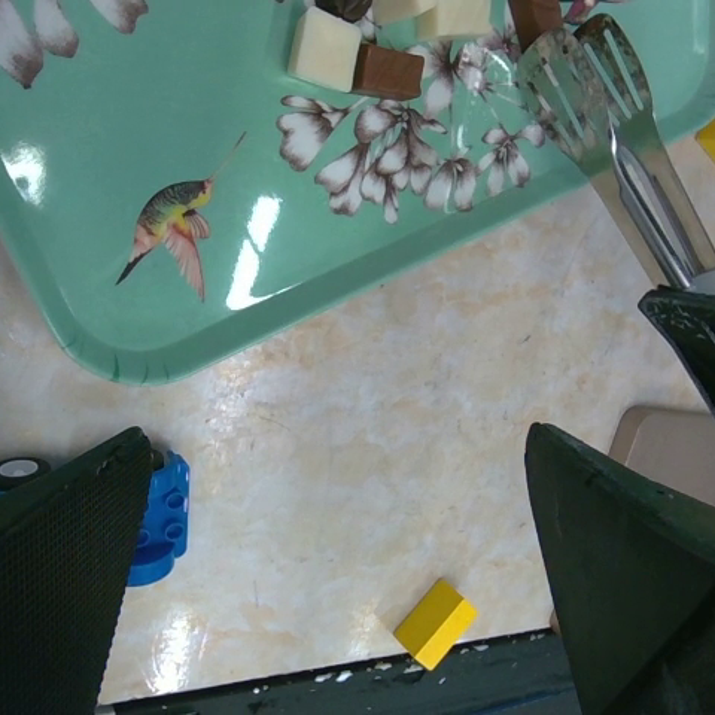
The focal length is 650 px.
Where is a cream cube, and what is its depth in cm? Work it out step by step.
Location: (329, 37)
Edge pixels: (294, 42), (357, 55)
Span in pixels = sqrt((357 - 294)**2 + (55 - 42)**2) = 64 px
Physical span ~ 2.8 cm
Distance = focal length * physical span / span in pixels = 650 * 2.8 / 64 = 28.4 cm
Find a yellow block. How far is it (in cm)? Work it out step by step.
Location: (431, 629)
Edge pixels: (411, 652), (460, 596)
Span in pixels = sqrt((460 - 411)**2 + (652 - 596)**2) = 74 px
Physical span ~ 4.8 cm
Distance = focal length * physical span / span in pixels = 650 * 4.8 / 74 = 42.2 cm
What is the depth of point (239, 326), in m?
0.301
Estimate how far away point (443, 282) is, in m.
0.366
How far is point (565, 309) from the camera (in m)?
0.425
